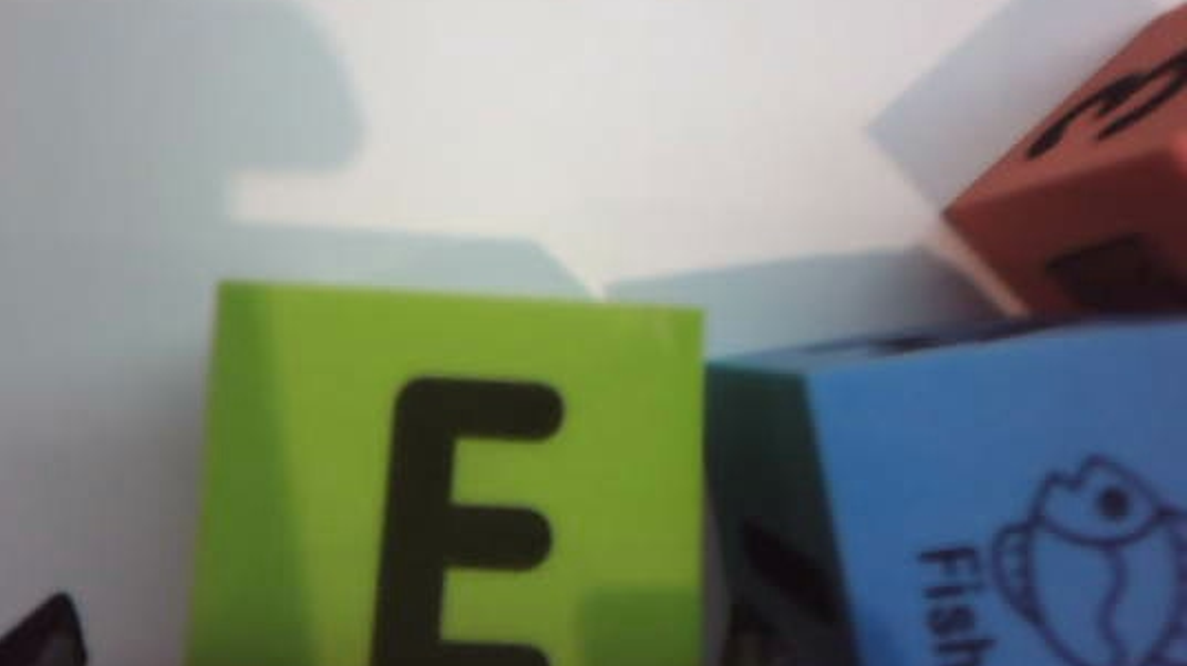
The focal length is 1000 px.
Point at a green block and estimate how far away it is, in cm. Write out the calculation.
Pixel: (450, 536)
Opposite edges: (201, 522), (697, 536)
Span in pixels = sqrt((697 - 201)^2 + (536 - 522)^2) = 496 px
Actual span ≈ 4.8 cm
Distance = focal length * actual span / span in pixels = 1000 * 4.8 / 496 = 9.7 cm
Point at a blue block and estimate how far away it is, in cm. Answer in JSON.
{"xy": [953, 521], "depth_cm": 9.9}
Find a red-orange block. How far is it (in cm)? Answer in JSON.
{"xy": [1077, 215], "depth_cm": 12.9}
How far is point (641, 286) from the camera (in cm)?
15.3
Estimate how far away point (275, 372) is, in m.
0.099
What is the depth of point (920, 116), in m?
0.158
